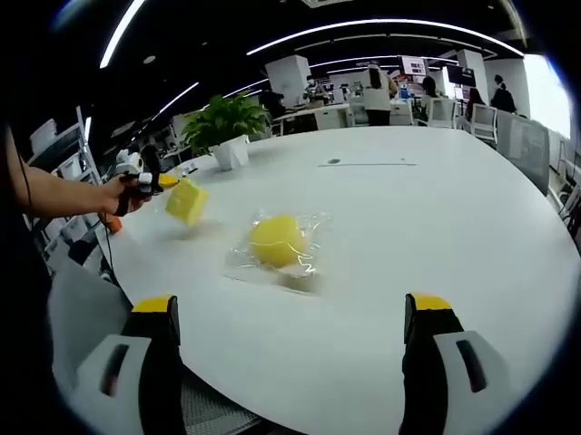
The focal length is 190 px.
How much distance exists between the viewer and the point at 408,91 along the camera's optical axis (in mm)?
2219

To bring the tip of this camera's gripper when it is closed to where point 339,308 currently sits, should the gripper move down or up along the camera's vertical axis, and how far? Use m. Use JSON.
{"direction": "down", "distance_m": 0.051}

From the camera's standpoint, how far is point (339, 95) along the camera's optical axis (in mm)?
4583

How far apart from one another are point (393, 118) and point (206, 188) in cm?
286.0

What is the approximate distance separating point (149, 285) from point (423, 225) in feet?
1.701

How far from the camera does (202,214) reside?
48.6cm

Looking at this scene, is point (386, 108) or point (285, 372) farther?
point (386, 108)

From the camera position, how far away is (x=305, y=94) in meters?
3.799

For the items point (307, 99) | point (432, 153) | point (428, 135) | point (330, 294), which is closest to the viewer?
point (330, 294)

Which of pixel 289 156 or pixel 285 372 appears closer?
pixel 285 372

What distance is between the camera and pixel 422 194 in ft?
1.054

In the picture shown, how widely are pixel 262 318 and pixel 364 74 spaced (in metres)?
2.829

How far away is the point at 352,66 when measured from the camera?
4.765m

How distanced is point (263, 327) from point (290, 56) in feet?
20.500

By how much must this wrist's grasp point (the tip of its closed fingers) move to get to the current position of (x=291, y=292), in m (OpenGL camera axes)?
(-0.012, -0.044, -0.101)

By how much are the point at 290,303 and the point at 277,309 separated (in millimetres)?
18

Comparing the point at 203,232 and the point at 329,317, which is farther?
the point at 203,232

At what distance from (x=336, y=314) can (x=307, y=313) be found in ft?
0.110

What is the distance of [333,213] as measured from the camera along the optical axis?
348mm

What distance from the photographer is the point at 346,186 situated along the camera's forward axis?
42.0 cm

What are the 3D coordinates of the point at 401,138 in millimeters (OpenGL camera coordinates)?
(454, 316, -654)

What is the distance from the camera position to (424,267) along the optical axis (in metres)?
0.197

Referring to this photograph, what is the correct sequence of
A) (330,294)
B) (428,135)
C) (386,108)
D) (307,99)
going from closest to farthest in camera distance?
(330,294)
(428,135)
(386,108)
(307,99)

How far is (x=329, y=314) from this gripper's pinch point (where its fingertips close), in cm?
8.9

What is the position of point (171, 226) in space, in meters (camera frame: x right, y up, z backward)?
(-0.356, -0.035, -0.483)

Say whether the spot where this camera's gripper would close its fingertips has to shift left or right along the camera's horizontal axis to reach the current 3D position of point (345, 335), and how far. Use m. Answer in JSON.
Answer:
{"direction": "right", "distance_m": 0.044}

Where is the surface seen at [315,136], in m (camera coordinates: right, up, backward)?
(0.124, 0.413, -0.950)
